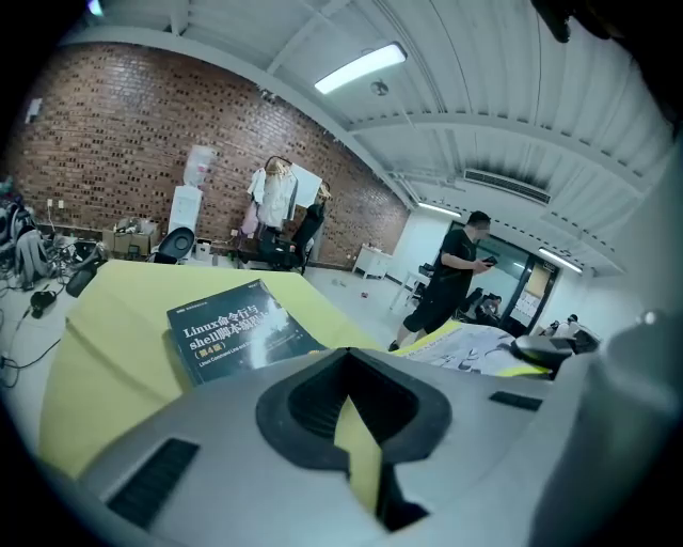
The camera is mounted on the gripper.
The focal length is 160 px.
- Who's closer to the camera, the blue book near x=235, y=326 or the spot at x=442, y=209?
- the blue book near x=235, y=326
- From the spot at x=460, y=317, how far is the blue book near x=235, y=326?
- 5.18 meters
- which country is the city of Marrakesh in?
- Marrakesh is in Morocco.
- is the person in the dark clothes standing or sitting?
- They're upright on their feet, looking at something in their hand.
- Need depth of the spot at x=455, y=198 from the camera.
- 3.49 meters
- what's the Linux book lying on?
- the yellow-covered table
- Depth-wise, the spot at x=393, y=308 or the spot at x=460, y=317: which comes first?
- the spot at x=393, y=308
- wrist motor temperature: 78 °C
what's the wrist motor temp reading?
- 78 °C
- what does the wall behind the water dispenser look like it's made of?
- It looks like it's made of reddish-brown brick.
